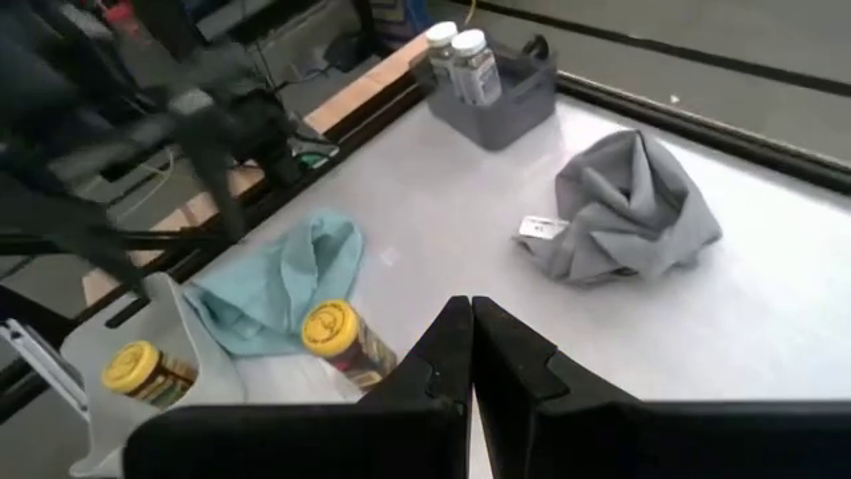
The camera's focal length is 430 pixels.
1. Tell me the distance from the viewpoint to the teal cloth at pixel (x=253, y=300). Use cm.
53.1 cm.
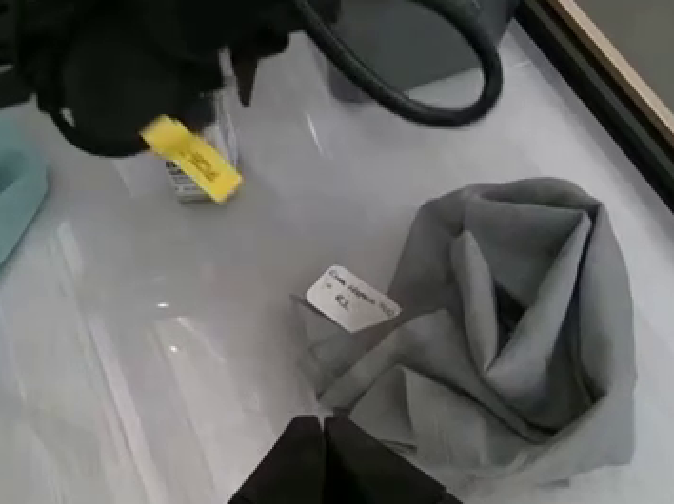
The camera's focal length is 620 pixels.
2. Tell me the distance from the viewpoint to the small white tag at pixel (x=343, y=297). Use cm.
36.9 cm.
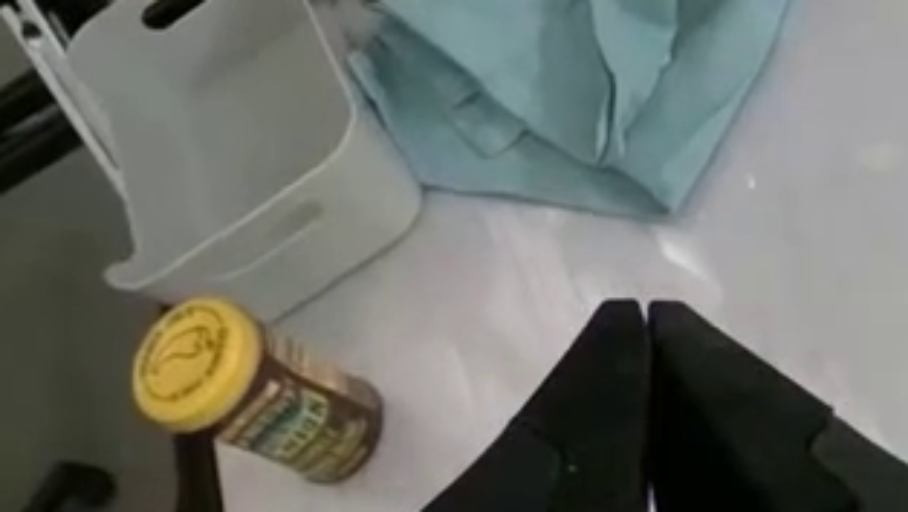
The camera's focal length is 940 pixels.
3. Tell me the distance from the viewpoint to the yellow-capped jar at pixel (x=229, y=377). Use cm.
33.8 cm.
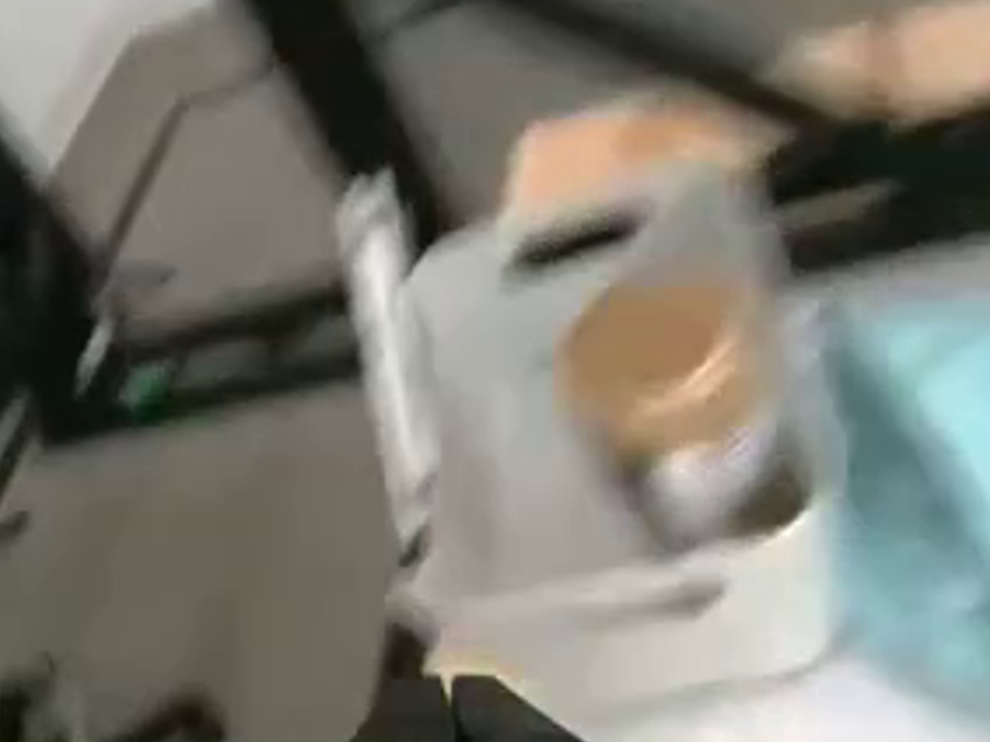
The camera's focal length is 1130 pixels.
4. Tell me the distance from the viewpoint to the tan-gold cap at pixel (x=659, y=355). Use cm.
32.5 cm.
